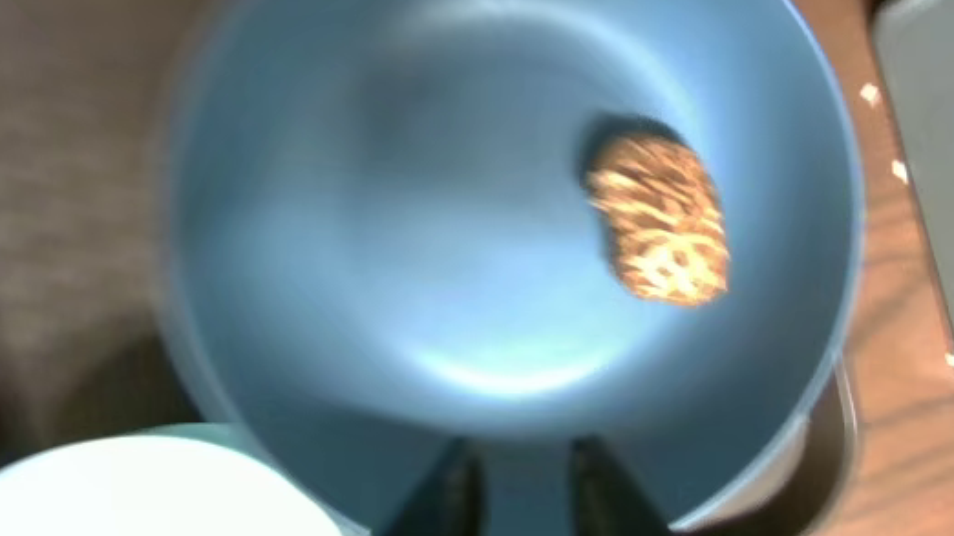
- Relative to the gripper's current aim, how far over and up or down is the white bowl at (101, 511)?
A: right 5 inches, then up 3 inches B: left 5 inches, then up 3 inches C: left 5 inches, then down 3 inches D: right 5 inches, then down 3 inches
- C
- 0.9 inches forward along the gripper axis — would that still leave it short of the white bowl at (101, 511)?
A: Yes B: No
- A
